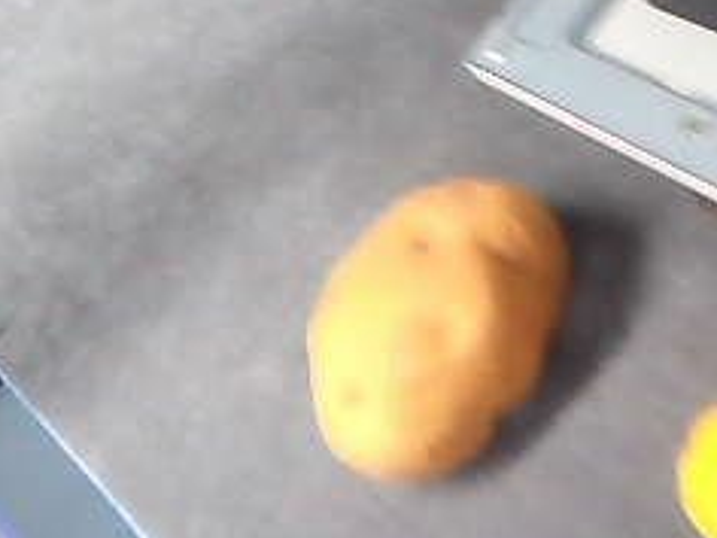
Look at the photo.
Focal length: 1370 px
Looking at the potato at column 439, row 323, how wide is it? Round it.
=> Approximately 7 cm.
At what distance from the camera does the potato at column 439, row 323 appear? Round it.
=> Roughly 37 cm from the viewpoint.
